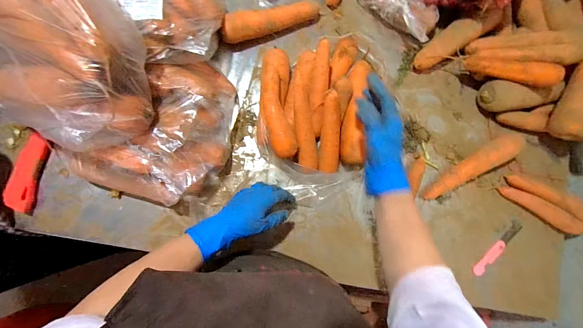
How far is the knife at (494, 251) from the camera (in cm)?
58.3
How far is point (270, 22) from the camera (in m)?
0.53
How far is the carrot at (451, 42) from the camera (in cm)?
59.3
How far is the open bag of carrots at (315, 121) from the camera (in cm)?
51.2
